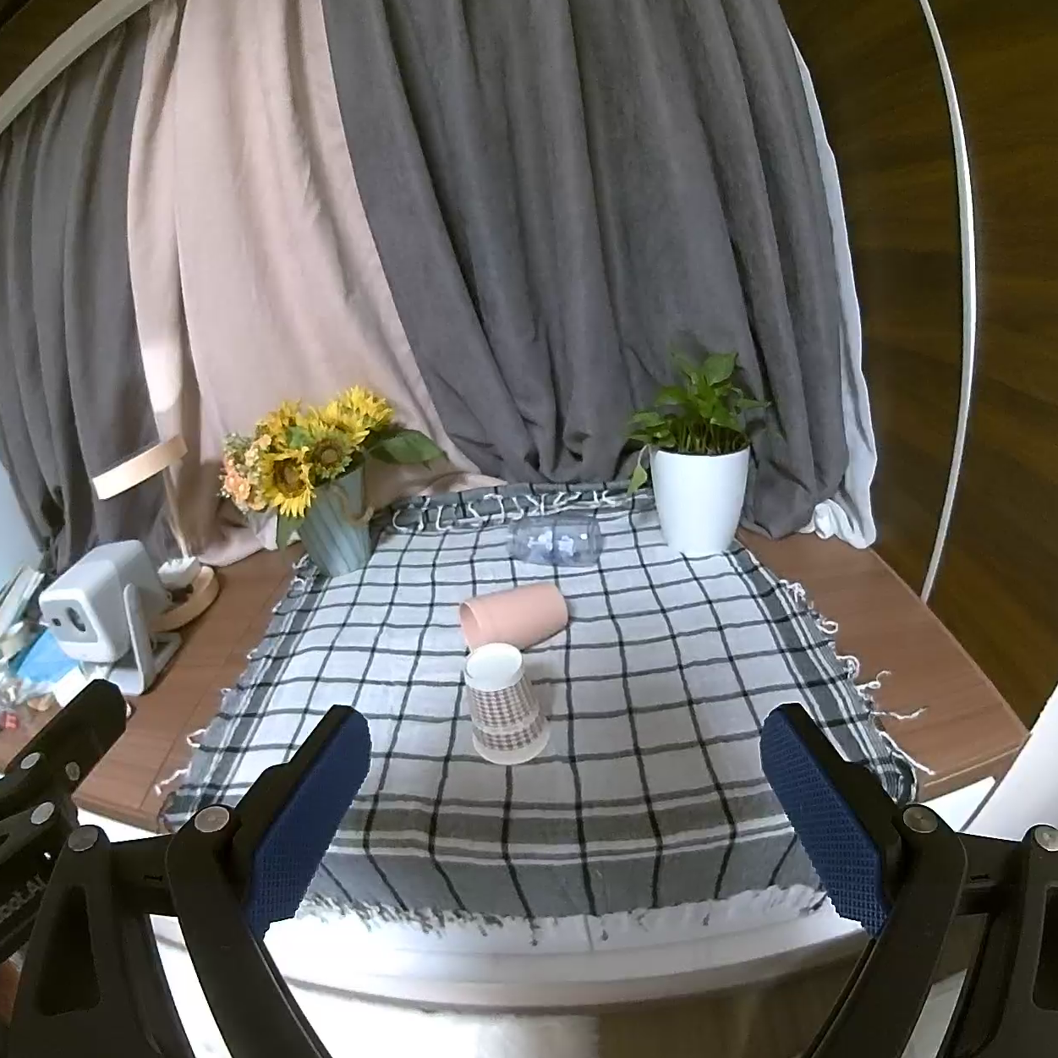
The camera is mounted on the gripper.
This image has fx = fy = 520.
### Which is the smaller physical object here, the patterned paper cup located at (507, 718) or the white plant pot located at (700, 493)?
patterned paper cup

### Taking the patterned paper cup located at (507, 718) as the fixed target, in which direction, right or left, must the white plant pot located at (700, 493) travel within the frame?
left

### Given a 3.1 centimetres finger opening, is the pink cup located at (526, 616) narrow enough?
no

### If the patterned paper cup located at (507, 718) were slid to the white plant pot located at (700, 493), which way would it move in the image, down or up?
up

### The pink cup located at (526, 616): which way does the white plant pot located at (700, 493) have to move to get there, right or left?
left

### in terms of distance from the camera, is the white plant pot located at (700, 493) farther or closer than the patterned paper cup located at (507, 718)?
farther

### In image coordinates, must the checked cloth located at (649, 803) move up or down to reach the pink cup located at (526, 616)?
up

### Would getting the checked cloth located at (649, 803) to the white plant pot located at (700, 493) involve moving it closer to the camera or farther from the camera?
farther

